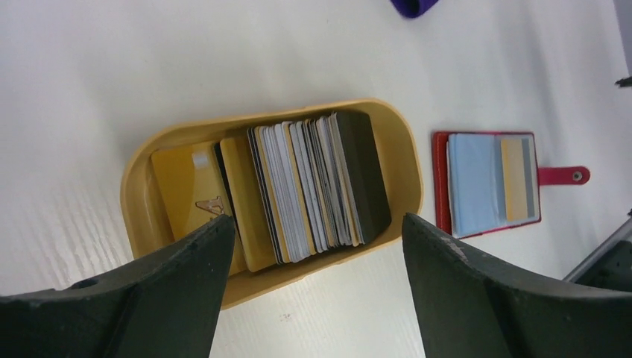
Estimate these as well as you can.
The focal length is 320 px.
**Question:** Is a left pan the correct fix for the oval tan tray at column 145, row 219 being off-centre?
a: no
b: yes
**Answer:** b

**Question:** Suppose the oval tan tray at column 145, row 219 gets flicked horizontally so it leaves the picture as soon as possible. Does it go right or left?
a: left
b: right
**Answer:** a

**Question:** If every pixel's y were replaced by height minus y, which side would the yellow credit card at column 185, row 164 land on, right or left?
a: left
b: right
**Answer:** a

